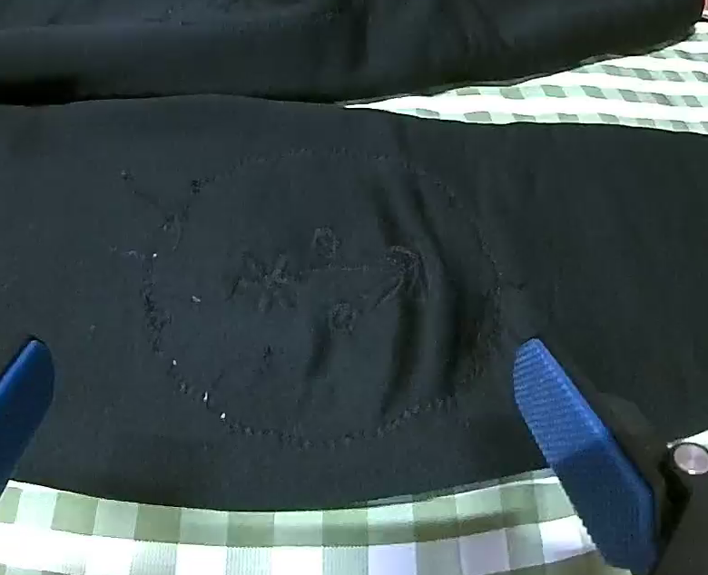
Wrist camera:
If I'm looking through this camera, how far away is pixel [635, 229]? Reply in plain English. About 9.4 inches from the camera.
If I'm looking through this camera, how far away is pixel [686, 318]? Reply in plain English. About 8.4 inches from the camera.
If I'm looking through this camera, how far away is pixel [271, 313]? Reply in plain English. About 7.9 inches from the camera.
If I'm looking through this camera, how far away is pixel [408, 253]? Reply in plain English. About 8.6 inches from the camera.
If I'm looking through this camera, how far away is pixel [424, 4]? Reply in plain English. About 11.5 inches from the camera.
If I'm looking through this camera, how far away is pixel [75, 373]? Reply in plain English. About 7.2 inches from the camera.
